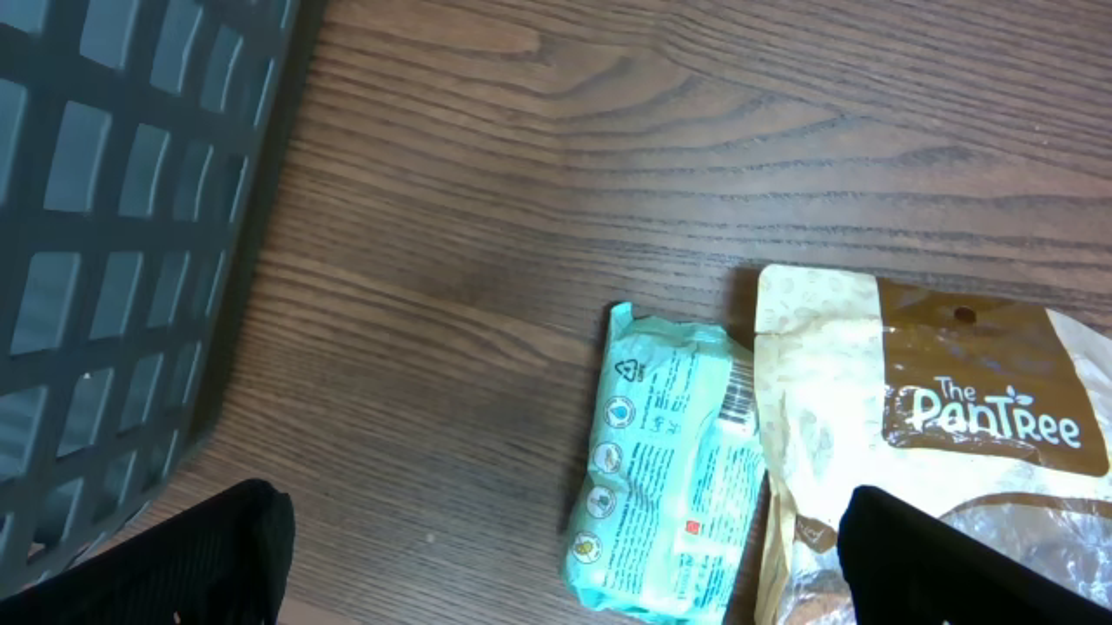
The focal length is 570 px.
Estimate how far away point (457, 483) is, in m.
0.260
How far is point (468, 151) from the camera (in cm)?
24.7
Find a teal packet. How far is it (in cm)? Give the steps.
Position in the image: (666, 506)
Opposite edges: (589, 453), (757, 485)
Apparent size = √((757 - 589)² + (485 - 453)²) = 171 px
Real size ≈ 7.0 cm
Distance from the camera = focal length × real size / apparent size = 570 × 7.0 / 171 = 23.3 cm
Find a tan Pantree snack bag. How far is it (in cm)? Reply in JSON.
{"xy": [935, 391], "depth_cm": 19.3}
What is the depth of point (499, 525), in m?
0.260
